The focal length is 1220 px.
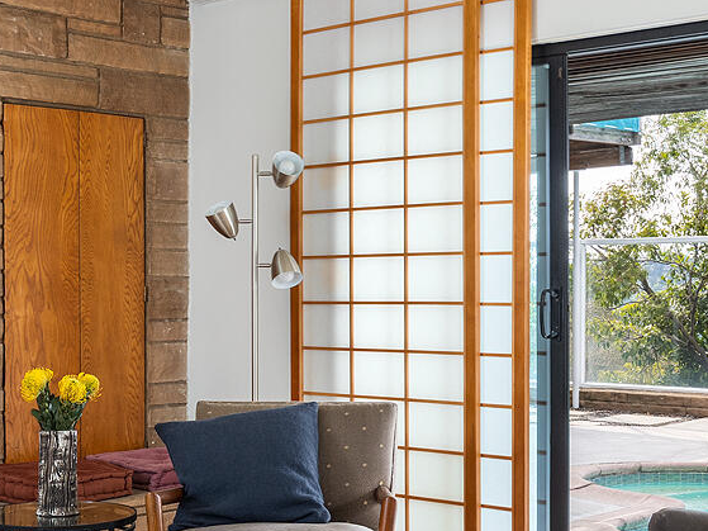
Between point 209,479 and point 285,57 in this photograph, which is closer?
point 209,479

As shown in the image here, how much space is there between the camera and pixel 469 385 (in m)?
4.85

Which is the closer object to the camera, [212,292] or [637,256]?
[212,292]

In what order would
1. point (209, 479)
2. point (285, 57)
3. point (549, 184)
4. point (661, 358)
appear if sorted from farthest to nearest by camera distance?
1. point (661, 358)
2. point (285, 57)
3. point (549, 184)
4. point (209, 479)

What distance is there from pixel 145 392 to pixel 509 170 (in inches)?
80.8

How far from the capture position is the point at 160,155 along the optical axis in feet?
19.0

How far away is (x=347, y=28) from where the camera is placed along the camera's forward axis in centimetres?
532

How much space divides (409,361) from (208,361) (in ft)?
3.78

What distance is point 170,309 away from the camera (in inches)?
228

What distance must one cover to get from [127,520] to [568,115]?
230 cm

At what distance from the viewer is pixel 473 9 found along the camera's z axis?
4.88 metres

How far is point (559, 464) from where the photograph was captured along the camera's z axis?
184 inches

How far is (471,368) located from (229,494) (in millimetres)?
1472

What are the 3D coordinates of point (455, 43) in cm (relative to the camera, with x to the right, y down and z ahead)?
(40, -89, 496)

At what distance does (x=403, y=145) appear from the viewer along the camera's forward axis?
202 inches

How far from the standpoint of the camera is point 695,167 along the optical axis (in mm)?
9424

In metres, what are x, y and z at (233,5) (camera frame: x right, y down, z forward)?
(-0.57, -1.22, 5.77)

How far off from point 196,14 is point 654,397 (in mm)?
5001

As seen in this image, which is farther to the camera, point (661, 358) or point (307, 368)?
point (661, 358)

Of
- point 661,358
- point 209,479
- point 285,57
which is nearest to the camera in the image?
point 209,479

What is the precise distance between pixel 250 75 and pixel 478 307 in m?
1.65

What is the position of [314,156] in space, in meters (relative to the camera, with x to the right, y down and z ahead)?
(-0.18, -0.48, 5.42)

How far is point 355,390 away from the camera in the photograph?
5.28 meters
